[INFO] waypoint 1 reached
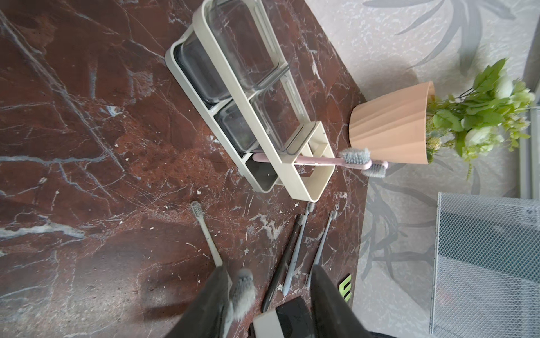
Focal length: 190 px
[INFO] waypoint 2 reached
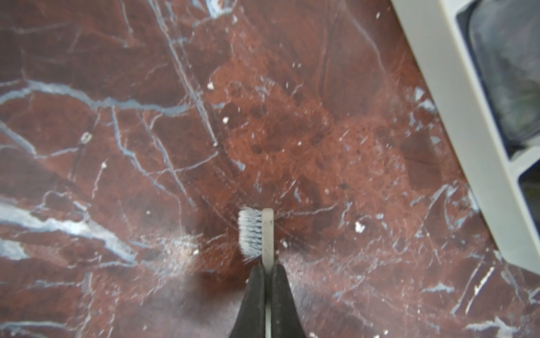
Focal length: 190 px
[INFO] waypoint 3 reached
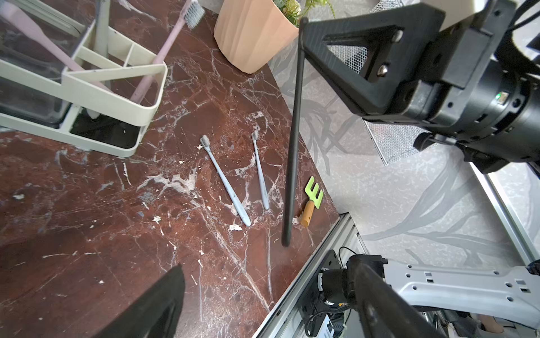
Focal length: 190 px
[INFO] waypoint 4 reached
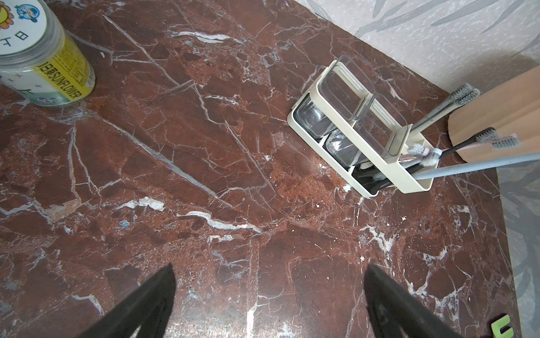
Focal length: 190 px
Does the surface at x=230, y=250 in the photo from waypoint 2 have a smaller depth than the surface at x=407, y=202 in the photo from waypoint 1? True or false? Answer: true
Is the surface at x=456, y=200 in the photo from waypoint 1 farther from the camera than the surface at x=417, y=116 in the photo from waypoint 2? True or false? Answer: true
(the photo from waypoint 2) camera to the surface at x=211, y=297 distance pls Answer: 97 mm
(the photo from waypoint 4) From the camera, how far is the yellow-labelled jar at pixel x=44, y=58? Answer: 187 mm
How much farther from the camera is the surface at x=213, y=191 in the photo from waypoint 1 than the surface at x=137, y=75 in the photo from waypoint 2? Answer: 187 mm
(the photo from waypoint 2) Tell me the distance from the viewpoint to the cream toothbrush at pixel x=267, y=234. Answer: 95 mm
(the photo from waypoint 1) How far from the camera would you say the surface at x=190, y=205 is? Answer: 247 mm
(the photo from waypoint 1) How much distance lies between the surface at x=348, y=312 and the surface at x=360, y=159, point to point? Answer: 114 mm
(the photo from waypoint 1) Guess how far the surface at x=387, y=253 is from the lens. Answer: 672 mm
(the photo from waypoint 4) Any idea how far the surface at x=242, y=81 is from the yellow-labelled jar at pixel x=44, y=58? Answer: 238 mm
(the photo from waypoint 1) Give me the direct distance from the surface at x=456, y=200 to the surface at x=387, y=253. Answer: 274 mm
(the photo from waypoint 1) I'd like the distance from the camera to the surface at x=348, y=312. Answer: 65 mm
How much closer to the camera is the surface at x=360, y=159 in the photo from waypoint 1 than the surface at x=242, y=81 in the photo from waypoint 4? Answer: 187 mm
